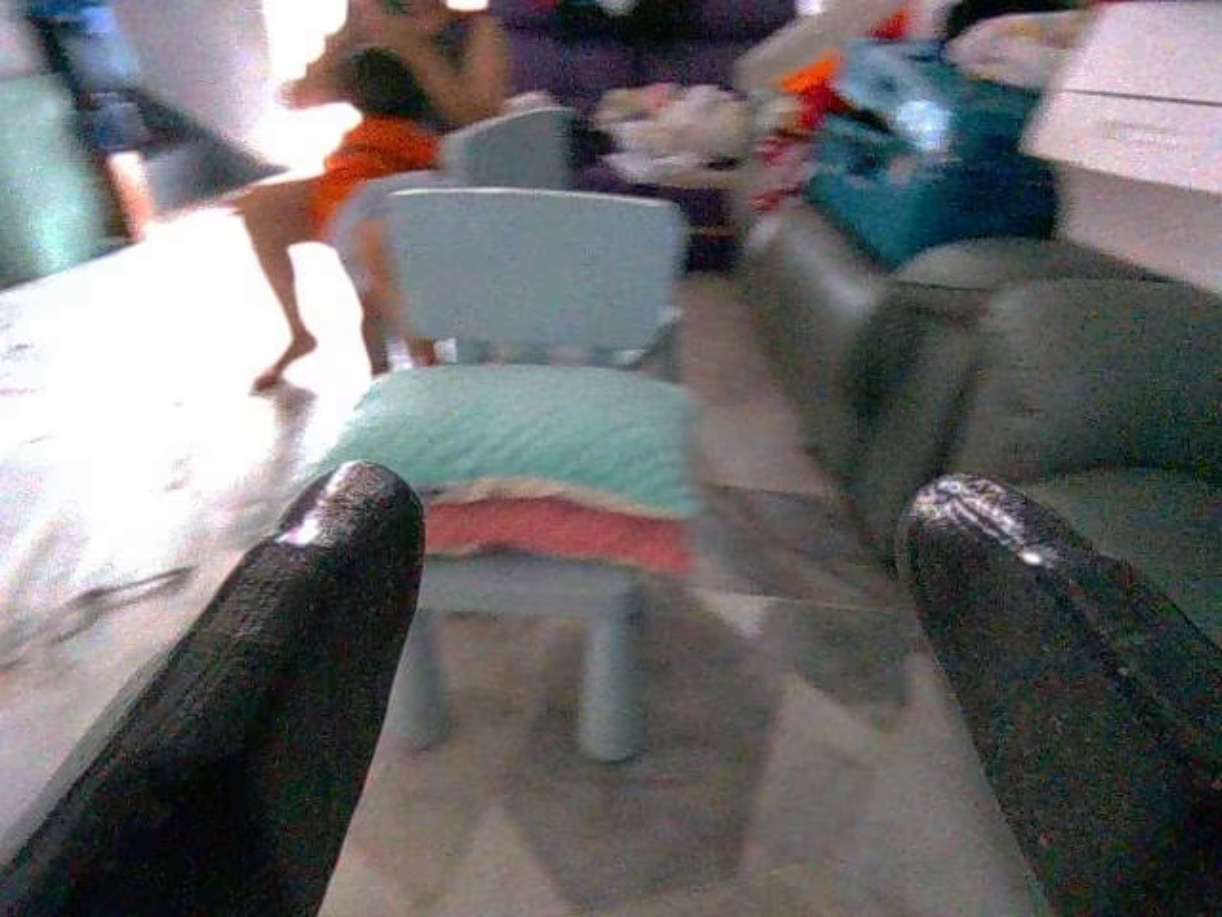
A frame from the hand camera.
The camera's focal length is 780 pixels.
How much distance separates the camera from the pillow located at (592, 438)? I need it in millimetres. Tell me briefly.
The distance from the camera to the pillow located at (592, 438) is 848 millimetres.
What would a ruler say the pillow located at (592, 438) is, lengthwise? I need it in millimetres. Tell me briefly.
The longest visible dimension of the pillow located at (592, 438) is 383 millimetres.
